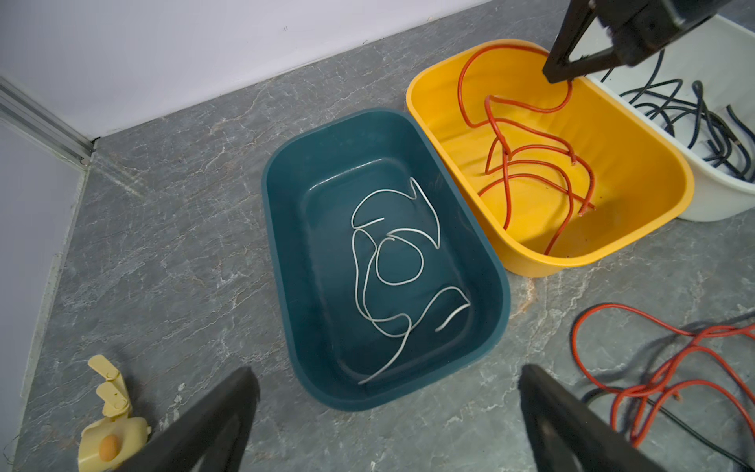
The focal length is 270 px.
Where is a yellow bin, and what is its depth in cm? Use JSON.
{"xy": [643, 174], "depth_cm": 23.7}
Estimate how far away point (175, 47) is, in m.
0.405
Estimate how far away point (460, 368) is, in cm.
17.0
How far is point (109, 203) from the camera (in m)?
0.371
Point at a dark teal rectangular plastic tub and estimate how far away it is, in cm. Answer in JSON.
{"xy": [360, 154], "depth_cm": 31.7}
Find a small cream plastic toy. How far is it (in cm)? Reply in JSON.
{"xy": [114, 438], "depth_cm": 21.2}
